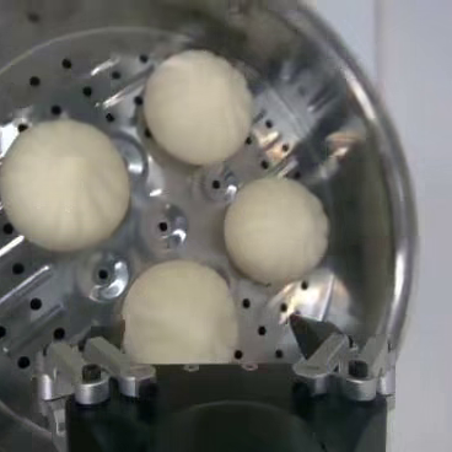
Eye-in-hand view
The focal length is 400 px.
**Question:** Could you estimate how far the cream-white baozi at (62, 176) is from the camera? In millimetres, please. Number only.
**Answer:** 200

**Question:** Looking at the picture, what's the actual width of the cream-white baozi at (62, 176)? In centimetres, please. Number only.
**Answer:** 6.7

